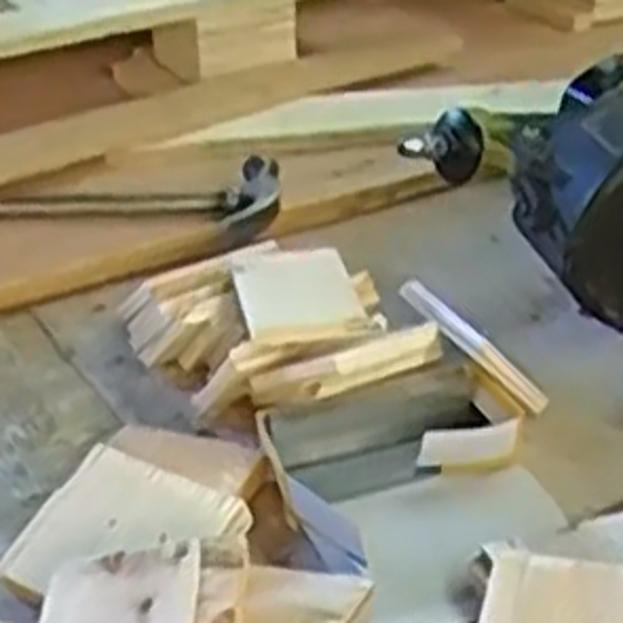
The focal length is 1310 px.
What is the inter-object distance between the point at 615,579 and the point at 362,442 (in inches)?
9.30

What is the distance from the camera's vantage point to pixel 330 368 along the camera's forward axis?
2.240 feet

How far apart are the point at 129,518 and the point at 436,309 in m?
0.216

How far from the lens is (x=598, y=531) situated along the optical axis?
617 millimetres

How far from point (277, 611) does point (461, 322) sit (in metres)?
0.225

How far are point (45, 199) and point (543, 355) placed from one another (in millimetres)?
351

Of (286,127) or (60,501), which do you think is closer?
(60,501)

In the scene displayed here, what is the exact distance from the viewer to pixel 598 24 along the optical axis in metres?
1.245

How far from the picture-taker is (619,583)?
18.39 inches

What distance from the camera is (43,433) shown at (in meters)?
0.716

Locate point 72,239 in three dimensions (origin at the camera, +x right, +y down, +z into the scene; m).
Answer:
(-0.158, -0.047, 0.869)

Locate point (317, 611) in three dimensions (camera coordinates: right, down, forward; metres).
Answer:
(0.003, 0.126, 0.546)

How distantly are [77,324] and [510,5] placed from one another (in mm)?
683

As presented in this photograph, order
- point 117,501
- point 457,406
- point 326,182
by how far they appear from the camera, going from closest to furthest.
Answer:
point 117,501, point 457,406, point 326,182

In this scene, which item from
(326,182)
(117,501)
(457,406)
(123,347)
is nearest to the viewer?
(117,501)

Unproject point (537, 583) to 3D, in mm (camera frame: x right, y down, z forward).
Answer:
(82, 99, 477)

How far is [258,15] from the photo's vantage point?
3.457 feet

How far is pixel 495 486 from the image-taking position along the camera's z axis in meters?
0.663

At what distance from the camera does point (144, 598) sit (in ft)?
1.766

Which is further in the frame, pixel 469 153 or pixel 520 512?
pixel 469 153

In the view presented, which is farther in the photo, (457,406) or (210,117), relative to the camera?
(210,117)

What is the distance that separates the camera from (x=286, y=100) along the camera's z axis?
1031mm

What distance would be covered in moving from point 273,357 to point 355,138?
0.352 m
